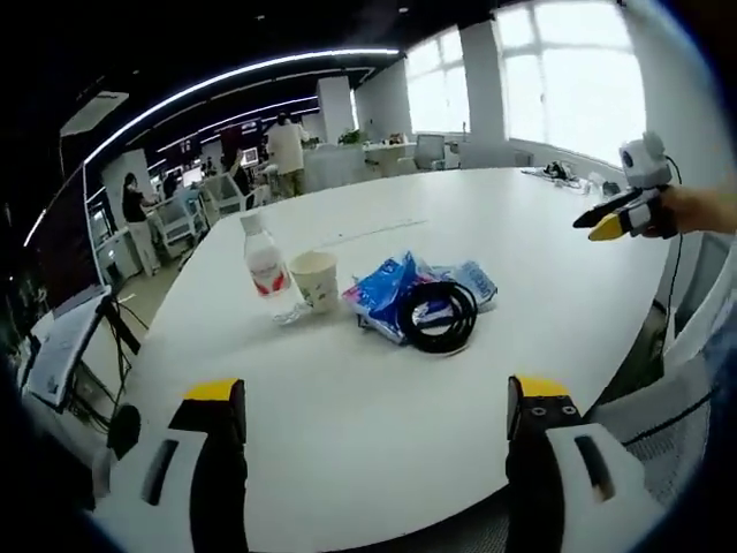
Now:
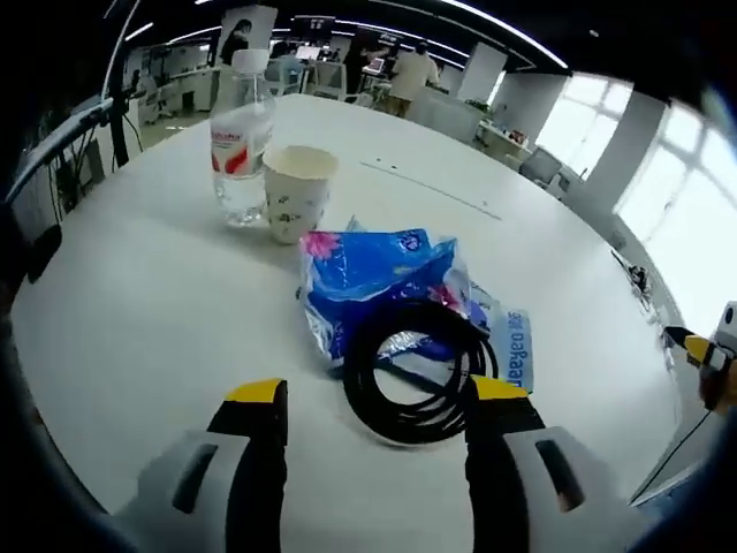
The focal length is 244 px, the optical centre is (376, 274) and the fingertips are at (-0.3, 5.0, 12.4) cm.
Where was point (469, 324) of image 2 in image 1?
[443, 282]
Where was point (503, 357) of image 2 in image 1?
[471, 285]
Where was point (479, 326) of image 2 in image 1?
[449, 280]
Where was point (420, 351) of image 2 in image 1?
[431, 310]
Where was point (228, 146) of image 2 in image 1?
[270, 275]
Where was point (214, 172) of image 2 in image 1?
[263, 296]
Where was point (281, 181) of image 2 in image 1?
[311, 277]
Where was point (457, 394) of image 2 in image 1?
[462, 315]
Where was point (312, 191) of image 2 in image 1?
[332, 272]
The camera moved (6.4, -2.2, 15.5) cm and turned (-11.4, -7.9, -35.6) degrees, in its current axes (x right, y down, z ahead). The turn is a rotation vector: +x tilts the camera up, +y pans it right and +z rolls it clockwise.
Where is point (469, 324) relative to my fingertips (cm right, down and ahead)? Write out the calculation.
In image 1: (443, 282)
Lens distortion: small
Corrected for the turn = (443, 282) rotated by (11.4, 7.9, 35.6) degrees = (475, 285)
Disparity in y = 285 - 324 = -39 px
Pixels from centre = 285 - 274 = 11 px
Depth = (focal length * move down - pixels from centre * move ahead) / disparity = (244 * (-2.2) - 11 * 15.5) / (-39) = (-536.8 - 170.5) / (-39) = -707.3 / (-39) = 18.1 cm
Right of the camera ~ 7.4 cm
Down from the camera ~ 3.9 cm
Offset = (right, down, depth) - fingertips = (7.4, 3.9, 18.1) - (-0.3, 5.0, 12.4) = (7.7, -1.1, 5.7) cm
Would closing now pinch that exact spot? no
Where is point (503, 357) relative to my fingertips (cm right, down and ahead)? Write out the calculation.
In image 1: (471, 285)
Lens distortion: too large to triangulate
Estimated depth ~ 19.0 cm
Right of the camera ~ 11.6 cm
Down from the camera ~ 7.5 cm
Offset = (right, down, depth) - fingertips = (11.6, 7.5, 19.0) - (-0.3, 5.0, 12.4) = (11.9, 2.5, 6.6) cm
Would closing now pinch that exact spot? no
